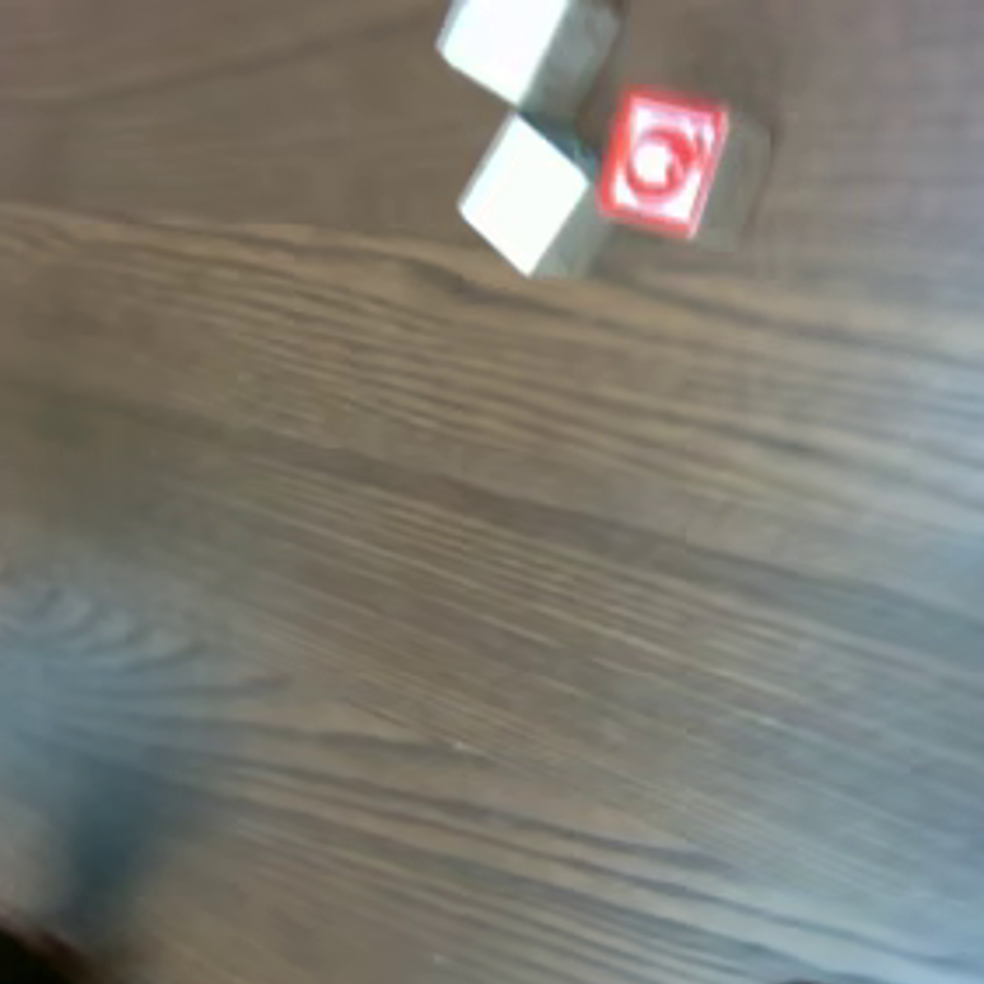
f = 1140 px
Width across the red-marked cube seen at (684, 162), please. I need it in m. Somewhere near 0.040 metres.
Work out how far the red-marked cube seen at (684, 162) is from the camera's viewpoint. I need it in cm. Close to 28.1 centimetres.
